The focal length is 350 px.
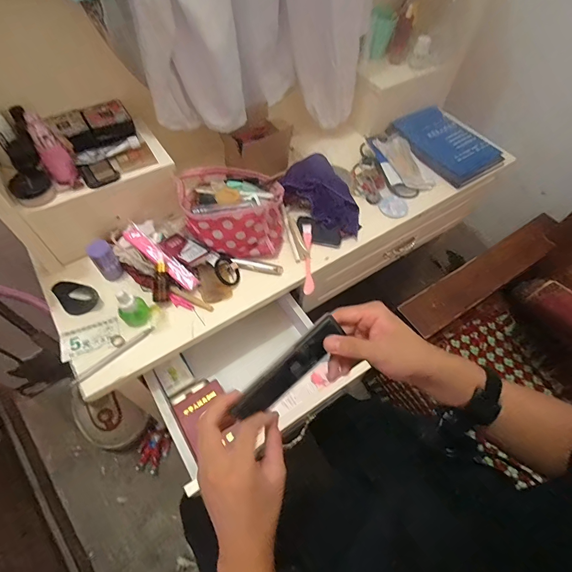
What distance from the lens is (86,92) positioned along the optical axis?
0.59 m

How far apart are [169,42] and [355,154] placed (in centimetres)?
52.5

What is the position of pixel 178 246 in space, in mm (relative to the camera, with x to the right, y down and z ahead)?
(-195, -71, 624)

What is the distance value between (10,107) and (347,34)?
601 mm

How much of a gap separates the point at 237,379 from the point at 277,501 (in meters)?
0.40

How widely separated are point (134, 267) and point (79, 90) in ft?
1.01

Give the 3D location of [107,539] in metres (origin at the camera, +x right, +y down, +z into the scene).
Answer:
(-0.528, 0.748, 1.030)

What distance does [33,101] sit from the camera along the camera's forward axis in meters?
0.55

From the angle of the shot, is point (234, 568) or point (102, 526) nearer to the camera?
point (234, 568)

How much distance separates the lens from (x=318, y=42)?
671mm

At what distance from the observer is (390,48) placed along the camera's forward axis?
0.79 meters

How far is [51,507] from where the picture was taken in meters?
1.00

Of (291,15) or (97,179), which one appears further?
(291,15)

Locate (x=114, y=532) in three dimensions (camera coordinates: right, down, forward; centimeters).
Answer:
(-51.2, 73.4, 104.1)

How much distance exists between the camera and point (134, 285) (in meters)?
0.62

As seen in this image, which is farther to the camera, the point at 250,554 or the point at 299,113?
the point at 299,113

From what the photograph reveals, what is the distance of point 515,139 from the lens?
3.343ft

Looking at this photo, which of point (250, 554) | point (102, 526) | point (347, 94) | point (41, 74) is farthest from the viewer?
point (102, 526)

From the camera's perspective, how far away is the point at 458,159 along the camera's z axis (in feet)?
2.70

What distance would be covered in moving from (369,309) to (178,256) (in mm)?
363

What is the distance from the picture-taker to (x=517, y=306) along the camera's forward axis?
0.96 metres

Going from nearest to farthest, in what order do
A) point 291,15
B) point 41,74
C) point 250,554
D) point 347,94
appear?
point 250,554, point 41,74, point 291,15, point 347,94

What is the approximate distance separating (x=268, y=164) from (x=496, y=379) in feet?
2.01
